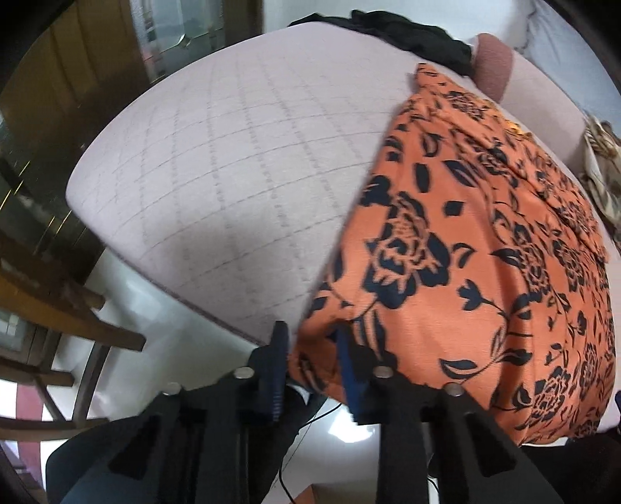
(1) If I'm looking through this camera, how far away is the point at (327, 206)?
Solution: 5.5 inches
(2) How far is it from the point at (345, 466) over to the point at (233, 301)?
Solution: 20.5 inches
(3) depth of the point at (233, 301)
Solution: 5.1 inches
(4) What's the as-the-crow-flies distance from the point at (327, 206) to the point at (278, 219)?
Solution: 1.2 inches
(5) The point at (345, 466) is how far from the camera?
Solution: 15.6 inches
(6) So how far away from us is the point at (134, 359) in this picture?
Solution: 17.2 inches
